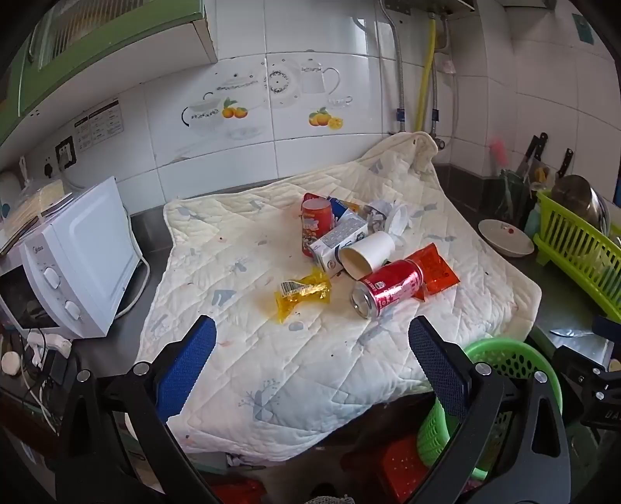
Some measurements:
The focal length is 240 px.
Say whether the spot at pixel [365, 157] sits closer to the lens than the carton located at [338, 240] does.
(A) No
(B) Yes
A
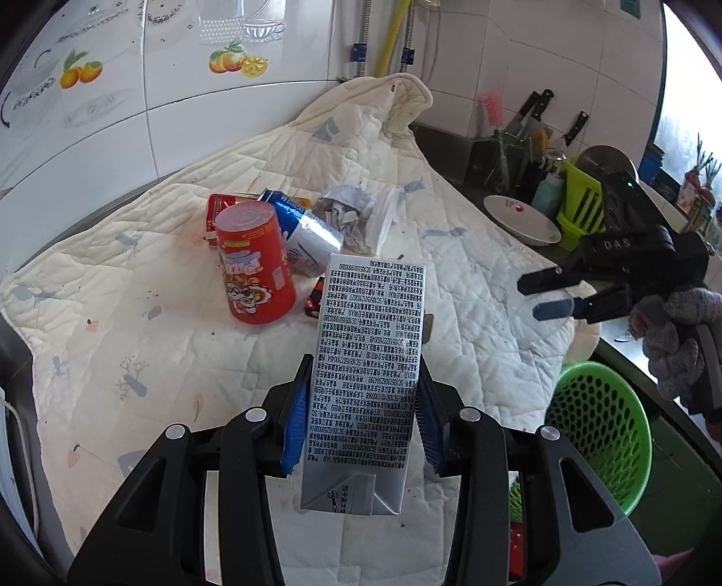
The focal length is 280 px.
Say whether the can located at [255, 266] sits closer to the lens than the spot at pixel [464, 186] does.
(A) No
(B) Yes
B
